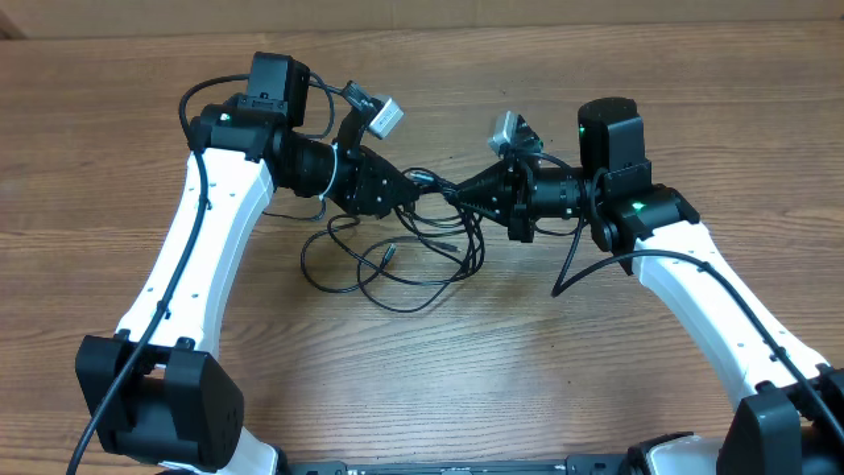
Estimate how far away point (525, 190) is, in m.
0.653
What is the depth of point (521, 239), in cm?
67.8
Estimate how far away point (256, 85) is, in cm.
59.3
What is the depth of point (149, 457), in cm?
45.7
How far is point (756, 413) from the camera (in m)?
0.408
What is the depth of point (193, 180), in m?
0.498
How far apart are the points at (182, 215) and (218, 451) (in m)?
0.185
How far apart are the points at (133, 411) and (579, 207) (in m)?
0.466
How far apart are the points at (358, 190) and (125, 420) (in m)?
0.305
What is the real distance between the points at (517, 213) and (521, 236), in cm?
4.2
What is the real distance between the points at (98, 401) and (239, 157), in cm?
21.5
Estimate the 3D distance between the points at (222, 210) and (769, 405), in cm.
42.7
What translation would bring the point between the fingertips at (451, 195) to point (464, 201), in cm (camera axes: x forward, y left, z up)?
-0.6, -1.5, -0.7
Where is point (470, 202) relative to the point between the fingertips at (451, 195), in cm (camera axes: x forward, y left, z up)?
-0.6, -2.2, -0.8
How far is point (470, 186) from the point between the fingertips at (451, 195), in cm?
2.8
